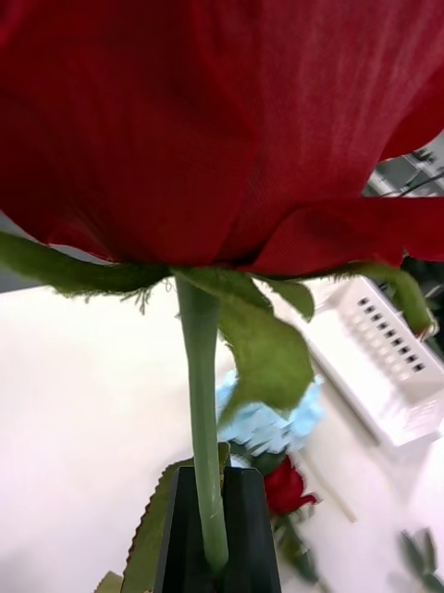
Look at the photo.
> Quick one: depth of point (402, 444)? Measure in centimetres.
About 66.1 centimeters.
> Quick one: depth of point (307, 463)? Measure in centimetres.
About 58.1 centimeters.
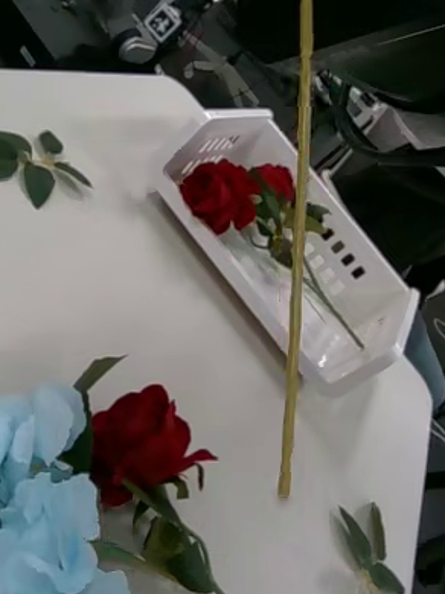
> Quick one: depth of point (334, 380)? Measure in centimetres.
About 70.0 centimeters.
> Quick one: depth of point (9, 410)? Measure in centimetres.
About 35.3 centimeters.
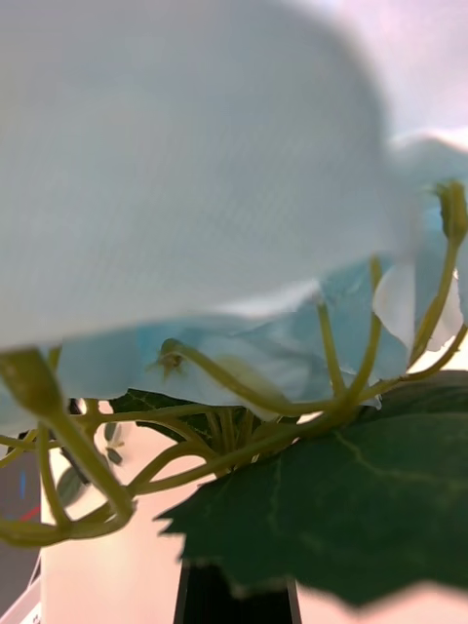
> Quick one: depth of point (73, 510)? Measure in centimetres.
About 55.5 centimeters.
> Quick one: depth of point (100, 548)? Measure in centimetres.
About 49.3 centimeters.
